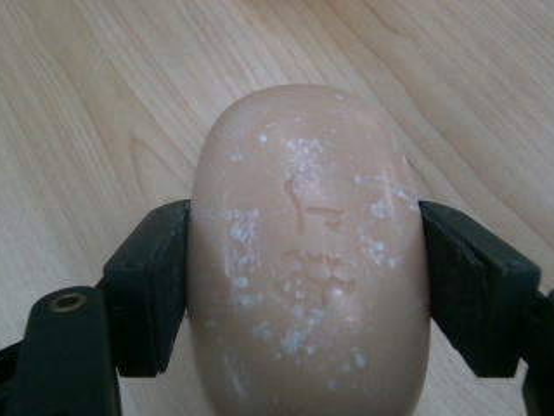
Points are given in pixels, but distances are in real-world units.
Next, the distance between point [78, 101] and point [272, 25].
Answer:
9.5 cm
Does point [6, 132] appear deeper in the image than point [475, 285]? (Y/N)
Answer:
Y
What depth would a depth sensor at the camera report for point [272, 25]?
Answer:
17.6 cm
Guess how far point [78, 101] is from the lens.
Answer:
16.4 cm
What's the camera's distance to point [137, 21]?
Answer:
17.7 cm
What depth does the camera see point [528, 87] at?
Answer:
16.6 cm
